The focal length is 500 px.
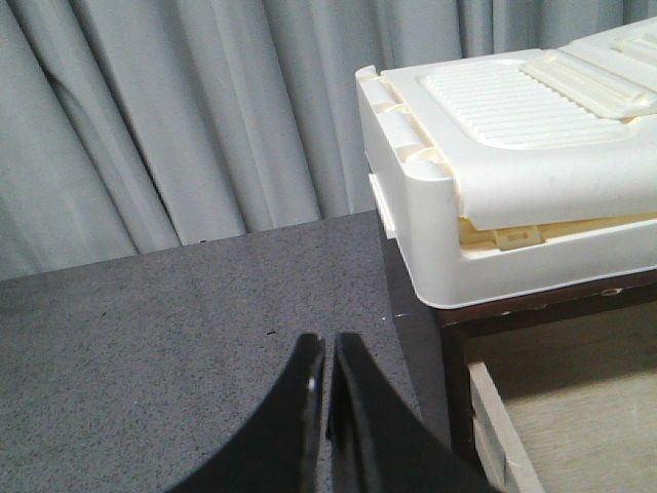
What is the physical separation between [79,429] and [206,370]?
132mm

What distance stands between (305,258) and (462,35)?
1.231 feet

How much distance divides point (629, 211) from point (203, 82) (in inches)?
23.30

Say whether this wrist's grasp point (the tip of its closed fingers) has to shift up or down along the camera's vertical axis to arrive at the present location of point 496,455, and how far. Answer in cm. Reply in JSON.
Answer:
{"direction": "down", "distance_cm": 7.5}

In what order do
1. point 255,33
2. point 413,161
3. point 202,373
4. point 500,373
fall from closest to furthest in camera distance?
point 413,161 < point 500,373 < point 202,373 < point 255,33

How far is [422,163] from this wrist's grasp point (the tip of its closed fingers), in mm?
152

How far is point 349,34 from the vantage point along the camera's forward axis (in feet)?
2.242

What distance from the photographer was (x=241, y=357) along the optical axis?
0.558 m

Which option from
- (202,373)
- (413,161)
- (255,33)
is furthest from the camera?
(255,33)

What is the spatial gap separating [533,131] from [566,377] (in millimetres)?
147

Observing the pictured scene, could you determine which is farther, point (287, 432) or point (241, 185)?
point (241, 185)

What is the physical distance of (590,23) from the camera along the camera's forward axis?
2.235ft

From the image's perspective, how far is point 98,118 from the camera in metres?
0.683

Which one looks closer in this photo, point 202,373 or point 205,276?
point 202,373

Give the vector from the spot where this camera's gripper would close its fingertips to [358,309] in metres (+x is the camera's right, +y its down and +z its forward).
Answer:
(0.035, 0.065, 0.473)

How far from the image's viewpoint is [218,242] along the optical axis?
79.2 cm

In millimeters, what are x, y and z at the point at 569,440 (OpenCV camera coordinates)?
(128, 114, 272)

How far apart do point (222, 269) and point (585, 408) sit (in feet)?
1.731

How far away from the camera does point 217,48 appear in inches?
26.31

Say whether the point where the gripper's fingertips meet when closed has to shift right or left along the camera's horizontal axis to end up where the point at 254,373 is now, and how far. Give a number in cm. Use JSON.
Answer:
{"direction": "left", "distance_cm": 7.9}

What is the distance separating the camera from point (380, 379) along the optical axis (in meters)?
0.091

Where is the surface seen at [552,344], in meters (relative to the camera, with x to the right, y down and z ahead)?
(0.143, 0.076, 0.327)

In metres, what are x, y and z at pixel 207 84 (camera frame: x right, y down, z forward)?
(-0.168, -0.195, 0.702)

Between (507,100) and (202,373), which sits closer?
(507,100)

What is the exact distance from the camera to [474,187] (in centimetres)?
23.4

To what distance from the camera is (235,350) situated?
569 mm

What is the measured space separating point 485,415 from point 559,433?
58 mm
